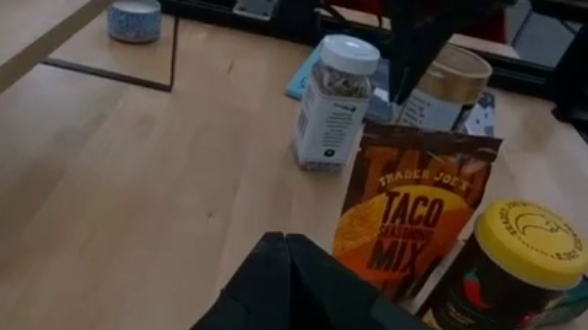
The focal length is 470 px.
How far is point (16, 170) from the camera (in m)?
0.35
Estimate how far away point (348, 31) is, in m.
0.63
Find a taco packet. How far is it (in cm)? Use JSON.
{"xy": [421, 172], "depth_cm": 25.3}
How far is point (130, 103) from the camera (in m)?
0.44
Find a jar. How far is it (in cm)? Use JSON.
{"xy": [524, 256], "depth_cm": 20.8}
